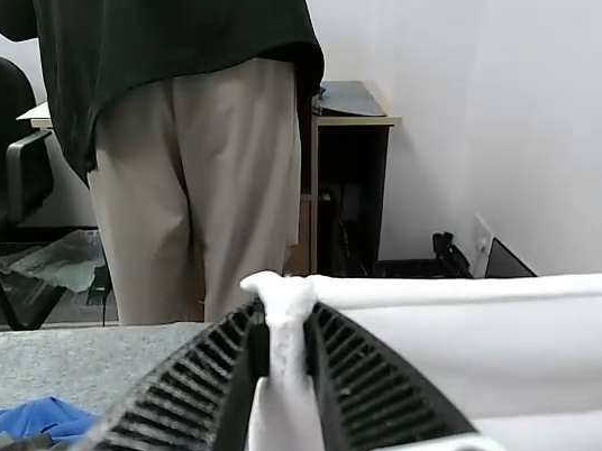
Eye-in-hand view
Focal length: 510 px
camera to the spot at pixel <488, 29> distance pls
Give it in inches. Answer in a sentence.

Seen from the camera, the spot at pixel <488, 29> lies at a depth of 51 inches.

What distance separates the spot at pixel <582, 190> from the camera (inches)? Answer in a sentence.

The spot at pixel <582, 190> appears at a camera distance of 42 inches.

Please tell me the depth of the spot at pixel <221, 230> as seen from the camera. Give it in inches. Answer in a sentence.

The spot at pixel <221, 230> is at a depth of 35 inches.

